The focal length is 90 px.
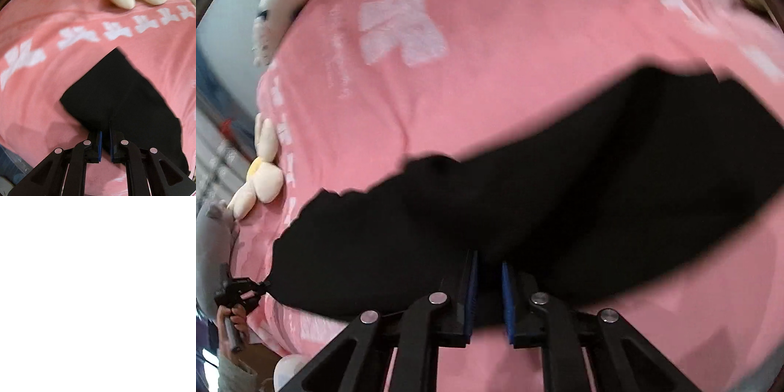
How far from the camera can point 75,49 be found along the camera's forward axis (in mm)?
174

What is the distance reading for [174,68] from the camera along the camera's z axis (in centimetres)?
28.5

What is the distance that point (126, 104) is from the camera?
0.155 metres

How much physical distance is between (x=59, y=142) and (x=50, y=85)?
91 millimetres

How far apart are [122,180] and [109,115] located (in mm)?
151

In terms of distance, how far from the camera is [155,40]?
10.40 inches

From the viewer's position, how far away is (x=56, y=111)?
0.132 metres

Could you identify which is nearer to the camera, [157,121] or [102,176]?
[102,176]

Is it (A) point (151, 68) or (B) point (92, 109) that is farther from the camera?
(A) point (151, 68)

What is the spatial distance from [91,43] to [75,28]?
0.069m

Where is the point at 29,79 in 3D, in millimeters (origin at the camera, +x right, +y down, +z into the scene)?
(-118, -32, 125)

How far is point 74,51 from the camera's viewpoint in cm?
17.2

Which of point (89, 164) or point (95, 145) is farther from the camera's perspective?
point (89, 164)

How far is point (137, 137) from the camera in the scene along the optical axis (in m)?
0.144

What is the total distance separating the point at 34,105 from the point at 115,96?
0.130 meters

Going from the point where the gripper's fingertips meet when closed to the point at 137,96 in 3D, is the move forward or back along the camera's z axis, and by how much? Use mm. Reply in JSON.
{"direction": "forward", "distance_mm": 41}

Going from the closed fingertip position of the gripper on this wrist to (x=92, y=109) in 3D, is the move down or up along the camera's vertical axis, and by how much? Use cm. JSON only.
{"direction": "up", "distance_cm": 2.4}

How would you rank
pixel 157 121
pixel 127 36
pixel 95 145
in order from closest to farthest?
pixel 95 145 < pixel 157 121 < pixel 127 36

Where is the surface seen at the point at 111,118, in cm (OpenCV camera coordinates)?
(1.9, 3.0, 13.5)

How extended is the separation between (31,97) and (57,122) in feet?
0.198

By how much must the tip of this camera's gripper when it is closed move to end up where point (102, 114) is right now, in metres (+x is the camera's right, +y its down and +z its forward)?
(-0.004, -0.016, 0.001)

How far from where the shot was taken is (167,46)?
0.261 meters

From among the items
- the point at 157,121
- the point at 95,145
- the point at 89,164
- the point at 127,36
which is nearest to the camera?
the point at 95,145

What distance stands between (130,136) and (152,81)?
0.202m

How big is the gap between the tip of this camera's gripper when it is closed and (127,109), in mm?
51

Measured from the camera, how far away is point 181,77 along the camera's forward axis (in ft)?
0.951

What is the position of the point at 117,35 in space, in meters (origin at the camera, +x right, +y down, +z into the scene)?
(0.059, -0.204, 0.249)
